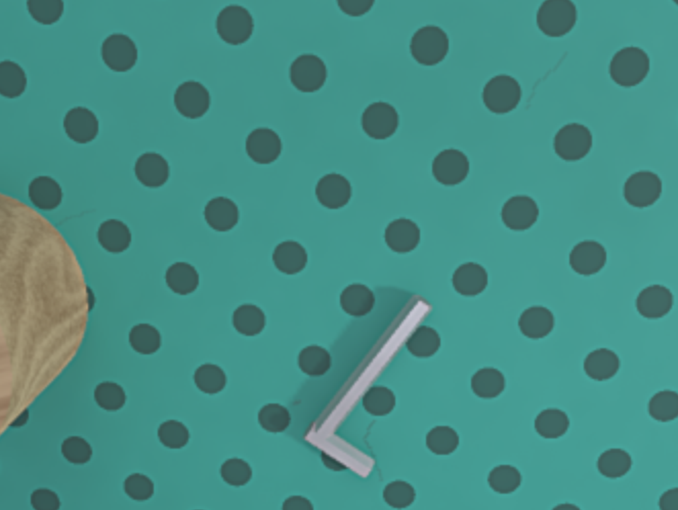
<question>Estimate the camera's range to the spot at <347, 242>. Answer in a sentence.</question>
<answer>From the lens, the spot at <347, 242> is about 18.6 centimeters away.</answer>
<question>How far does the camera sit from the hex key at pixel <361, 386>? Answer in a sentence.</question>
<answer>The range from the camera to the hex key at pixel <361, 386> is 19.1 centimeters.</answer>
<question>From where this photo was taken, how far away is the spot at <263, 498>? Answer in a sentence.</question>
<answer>The spot at <263, 498> sits 20.7 centimeters from the camera.</answer>
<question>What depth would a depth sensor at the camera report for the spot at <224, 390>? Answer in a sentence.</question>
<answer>The range from the camera to the spot at <224, 390> is 19.9 centimeters.</answer>
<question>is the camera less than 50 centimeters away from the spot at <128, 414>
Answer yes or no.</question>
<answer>Yes</answer>
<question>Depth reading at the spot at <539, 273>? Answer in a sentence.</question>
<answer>From the lens, the spot at <539, 273> is about 18.6 centimeters away.</answer>
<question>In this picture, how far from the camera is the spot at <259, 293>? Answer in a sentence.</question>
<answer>Looking through the camera, the spot at <259, 293> is about 19.1 centimeters away.</answer>
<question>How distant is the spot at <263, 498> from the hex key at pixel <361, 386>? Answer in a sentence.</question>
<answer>Between the hex key at pixel <361, 386> and the spot at <263, 498>, the distance is 4.7 centimeters.</answer>
